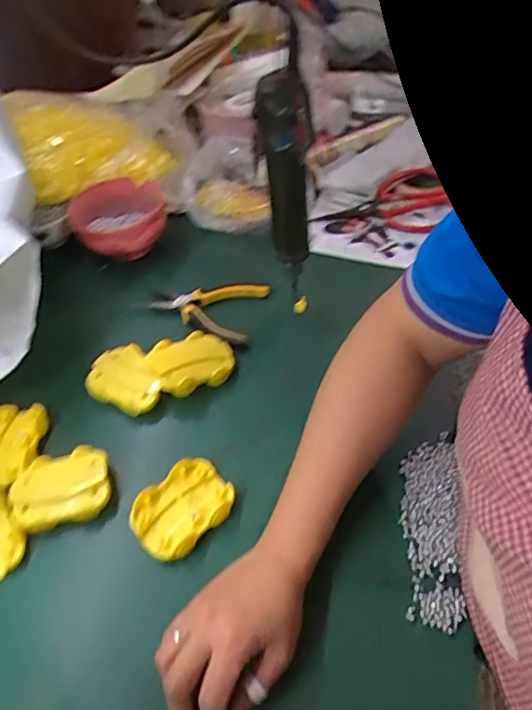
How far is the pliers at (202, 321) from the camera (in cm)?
64.0
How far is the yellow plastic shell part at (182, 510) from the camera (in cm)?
48.1
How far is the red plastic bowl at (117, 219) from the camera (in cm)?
72.4
